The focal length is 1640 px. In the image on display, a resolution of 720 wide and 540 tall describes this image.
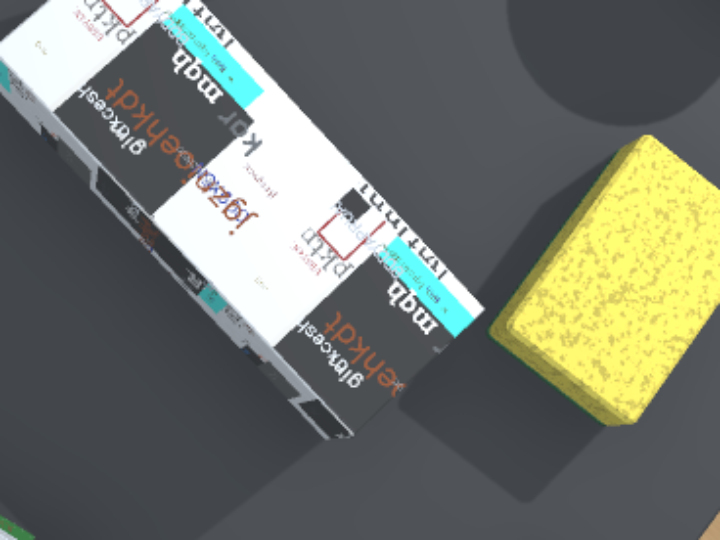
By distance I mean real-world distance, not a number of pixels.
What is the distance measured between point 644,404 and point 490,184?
0.117m

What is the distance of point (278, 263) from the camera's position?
0.624 m

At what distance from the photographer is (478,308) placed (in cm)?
63.6

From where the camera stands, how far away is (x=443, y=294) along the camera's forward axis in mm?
634

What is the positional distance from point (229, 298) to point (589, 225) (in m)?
0.160

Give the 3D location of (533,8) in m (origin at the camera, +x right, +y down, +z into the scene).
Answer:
(0.076, -0.115, 0.726)

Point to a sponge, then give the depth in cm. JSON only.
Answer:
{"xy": [627, 282], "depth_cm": 68.1}

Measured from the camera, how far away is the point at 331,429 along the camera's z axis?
651 mm

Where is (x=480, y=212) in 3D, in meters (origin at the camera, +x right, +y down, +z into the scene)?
(0.052, -0.025, 0.711)

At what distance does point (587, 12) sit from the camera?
0.731 m

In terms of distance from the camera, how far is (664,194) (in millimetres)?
689

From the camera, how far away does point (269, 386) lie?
0.686m

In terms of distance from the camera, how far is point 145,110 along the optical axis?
62.1 centimetres

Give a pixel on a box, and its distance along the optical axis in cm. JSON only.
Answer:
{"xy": [231, 188], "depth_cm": 62.4}
